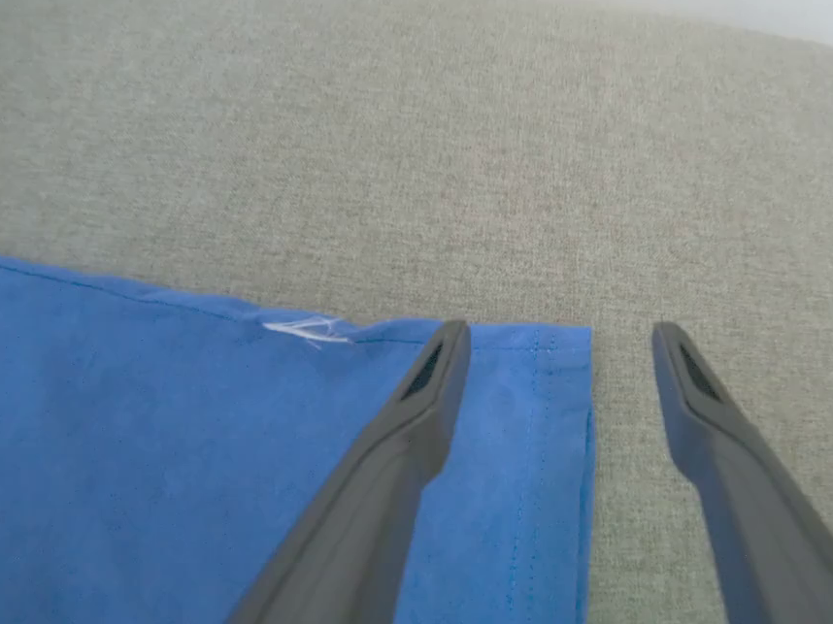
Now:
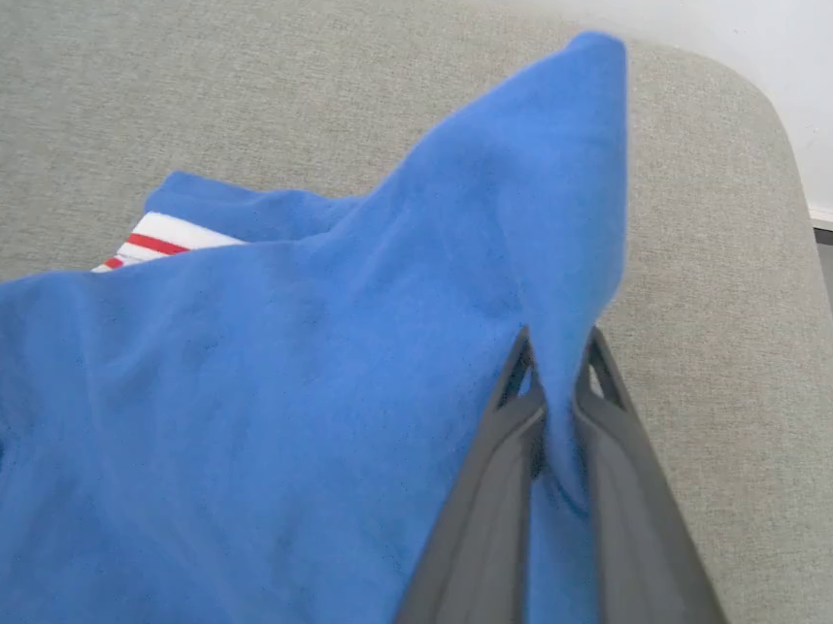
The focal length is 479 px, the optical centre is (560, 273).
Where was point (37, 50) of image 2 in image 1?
[42, 78]
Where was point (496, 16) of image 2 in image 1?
[582, 10]
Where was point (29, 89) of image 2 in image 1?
[26, 124]
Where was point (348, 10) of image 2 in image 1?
[408, 13]
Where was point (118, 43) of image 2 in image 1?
[138, 64]
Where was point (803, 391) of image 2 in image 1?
out of view
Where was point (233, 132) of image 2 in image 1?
[270, 164]
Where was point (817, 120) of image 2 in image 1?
out of view
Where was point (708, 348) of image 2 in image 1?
out of view
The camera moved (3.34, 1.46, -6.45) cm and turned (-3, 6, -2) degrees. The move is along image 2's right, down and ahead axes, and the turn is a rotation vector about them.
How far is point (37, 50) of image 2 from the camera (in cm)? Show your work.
Same point in image 1: (42, 78)
Lens distortion: too large to triangulate
Estimated depth ≈ 21.5 cm
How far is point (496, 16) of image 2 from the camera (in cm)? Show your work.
Same point in image 1: (582, 10)
Lens distortion: small
With the camera's turn undone = (582, 10) rotated by (3, -6, 2) degrees = (542, -23)
Shift in x = 542 - 496 = 46 px
Pixels from centre = 542 - 560 = -18 px
Depth = (focal length · move right - pixels from centre · move ahead) / shift = (479 · 3.34 - (-18) · (-6.45)) / 46 = (1599.86 - 116.1) / 46 = 1483.76 / 46 = 32.3 cm
